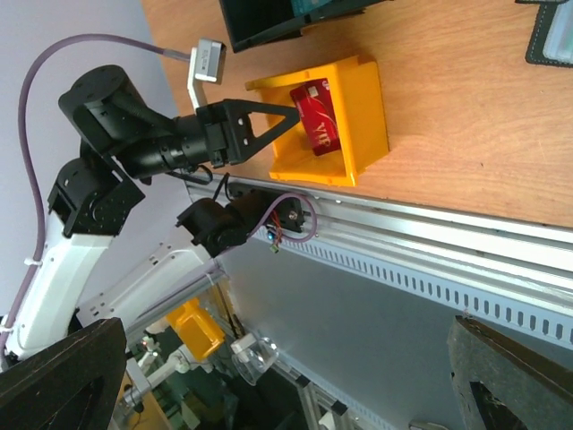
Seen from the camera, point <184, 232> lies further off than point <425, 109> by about 191 mm.
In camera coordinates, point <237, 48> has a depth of 386 mm.
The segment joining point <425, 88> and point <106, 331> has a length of 345 mm.
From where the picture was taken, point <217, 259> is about 933 mm away.
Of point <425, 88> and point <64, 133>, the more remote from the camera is point <64, 133>.
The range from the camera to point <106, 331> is 86 mm.
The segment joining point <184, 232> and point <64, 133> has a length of 363 mm.
